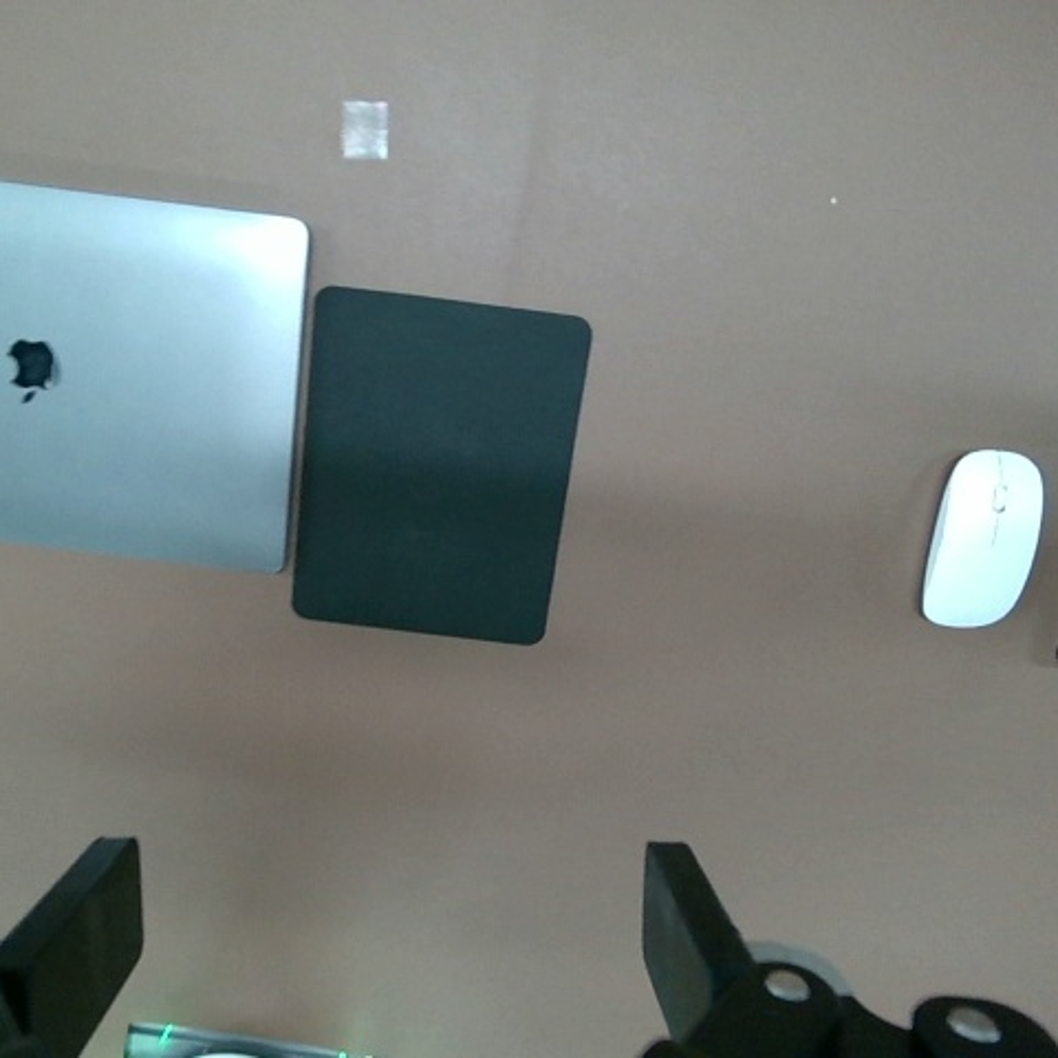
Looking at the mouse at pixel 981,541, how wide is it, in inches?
About 2.5 in

